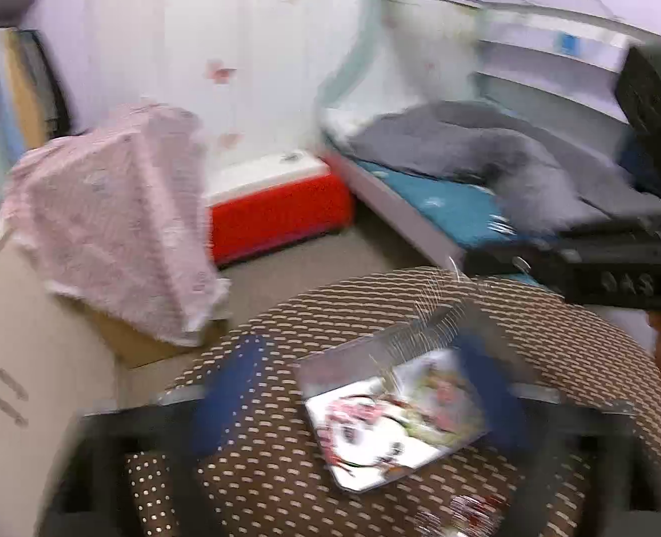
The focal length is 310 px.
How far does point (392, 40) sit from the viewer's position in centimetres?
133.8

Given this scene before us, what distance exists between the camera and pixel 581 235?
13.4 cm

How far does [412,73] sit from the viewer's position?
1500mm

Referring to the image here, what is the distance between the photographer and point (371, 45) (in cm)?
131.2

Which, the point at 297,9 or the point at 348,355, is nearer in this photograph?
the point at 348,355

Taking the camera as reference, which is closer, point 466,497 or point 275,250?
point 466,497

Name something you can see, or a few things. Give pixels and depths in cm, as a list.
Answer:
- floral printed lid (397, 424): 21.6 cm
- round brown dotted table (583, 344): 24.1 cm

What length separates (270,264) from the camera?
1444mm

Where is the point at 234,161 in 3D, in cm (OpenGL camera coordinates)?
(-49.8, 53.3, -145.7)

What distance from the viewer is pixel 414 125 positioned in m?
1.28

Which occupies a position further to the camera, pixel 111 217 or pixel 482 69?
pixel 482 69

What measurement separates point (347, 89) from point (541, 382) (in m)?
1.60

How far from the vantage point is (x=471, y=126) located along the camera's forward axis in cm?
125.8

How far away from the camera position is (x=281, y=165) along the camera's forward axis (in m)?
1.39

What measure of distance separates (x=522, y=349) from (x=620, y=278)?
0.738 ft

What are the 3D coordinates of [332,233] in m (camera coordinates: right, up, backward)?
(0.011, 0.182, -1.604)

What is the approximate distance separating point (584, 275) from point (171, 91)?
1543mm

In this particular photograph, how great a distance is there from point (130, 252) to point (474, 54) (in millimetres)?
2189
